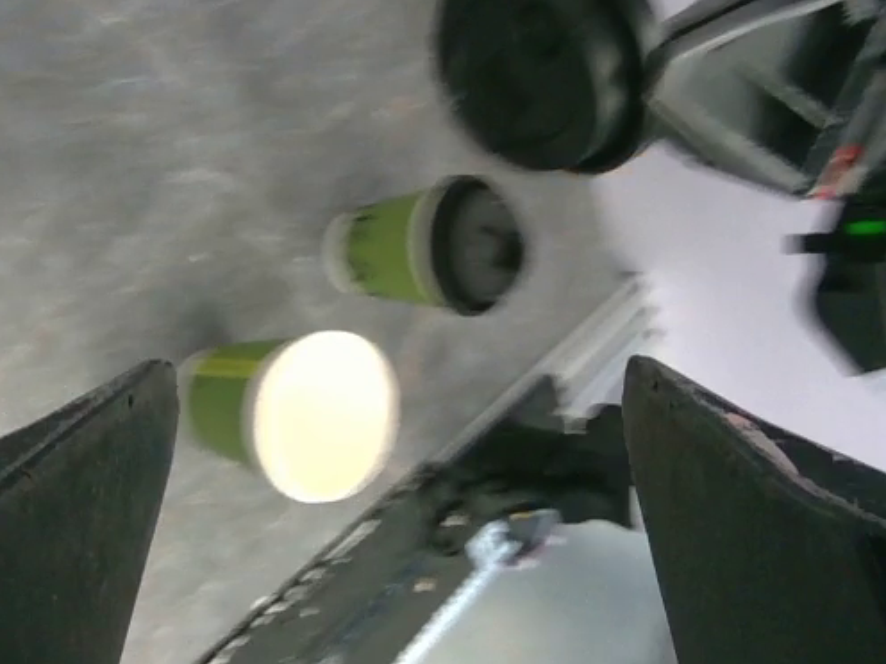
(1) If image x increased to the left instead, would the x of the lid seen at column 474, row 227 minus the x of the green cup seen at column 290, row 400 be negative or positive?
Solution: negative
(2) Which way should the wrist shift in the image, right or left, to go from hovering above the green cup to hovering above the lid?
Solution: right
(3) Going from the bottom of the image toward the top, which do you get to later: the green cup or the lid?
Solution: the lid
